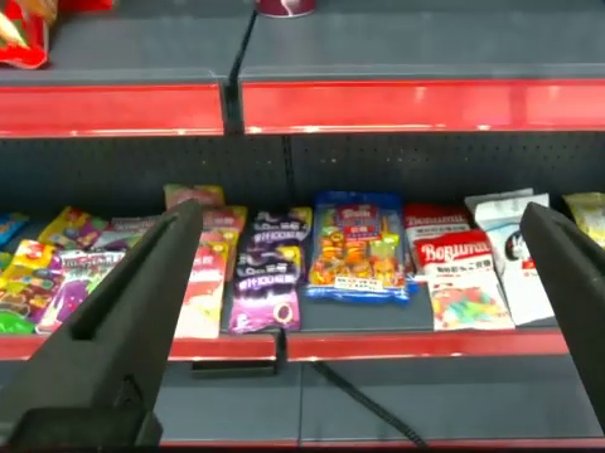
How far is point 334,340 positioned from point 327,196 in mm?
266

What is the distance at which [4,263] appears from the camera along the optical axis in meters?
0.713

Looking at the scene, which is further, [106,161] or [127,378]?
[106,161]

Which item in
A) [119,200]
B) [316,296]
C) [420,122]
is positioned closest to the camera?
[420,122]

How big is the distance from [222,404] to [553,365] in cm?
77.7

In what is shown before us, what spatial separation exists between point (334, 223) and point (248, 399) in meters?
0.481

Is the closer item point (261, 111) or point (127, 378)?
point (127, 378)

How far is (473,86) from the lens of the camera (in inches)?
12.34

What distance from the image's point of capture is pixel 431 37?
0.368 meters

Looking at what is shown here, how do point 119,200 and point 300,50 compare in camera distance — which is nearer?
point 300,50

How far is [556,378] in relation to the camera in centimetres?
91.5

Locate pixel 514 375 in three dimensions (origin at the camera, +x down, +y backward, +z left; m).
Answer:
(0.351, -0.927, -0.500)

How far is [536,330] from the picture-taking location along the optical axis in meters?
0.598

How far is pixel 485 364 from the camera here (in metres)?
0.936

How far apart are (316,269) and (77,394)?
1.937 feet

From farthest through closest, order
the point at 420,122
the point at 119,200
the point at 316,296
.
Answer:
the point at 119,200 → the point at 316,296 → the point at 420,122

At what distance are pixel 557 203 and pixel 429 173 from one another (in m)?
0.267

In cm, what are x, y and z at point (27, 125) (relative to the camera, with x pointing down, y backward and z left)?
(-8.4, -36.0, 22.6)

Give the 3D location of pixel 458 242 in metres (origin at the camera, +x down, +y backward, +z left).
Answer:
(0.027, -0.661, -0.257)

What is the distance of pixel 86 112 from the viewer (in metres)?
0.351

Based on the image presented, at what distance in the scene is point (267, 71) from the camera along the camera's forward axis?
0.332m

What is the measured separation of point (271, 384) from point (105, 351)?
36.77 inches

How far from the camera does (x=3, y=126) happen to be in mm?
362
